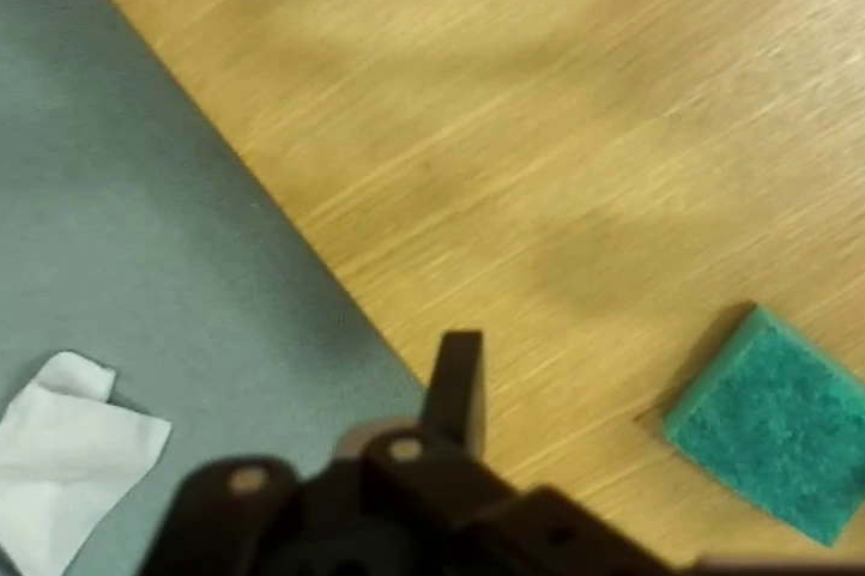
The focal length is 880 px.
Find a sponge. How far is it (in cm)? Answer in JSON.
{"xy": [793, 430], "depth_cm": 34.0}
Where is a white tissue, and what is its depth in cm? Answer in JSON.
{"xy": [62, 467], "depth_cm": 63.1}
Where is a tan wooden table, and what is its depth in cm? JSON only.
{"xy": [500, 132], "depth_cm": 31.0}
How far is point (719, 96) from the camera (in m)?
0.309
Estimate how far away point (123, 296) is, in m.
0.602
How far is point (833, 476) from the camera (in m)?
0.348
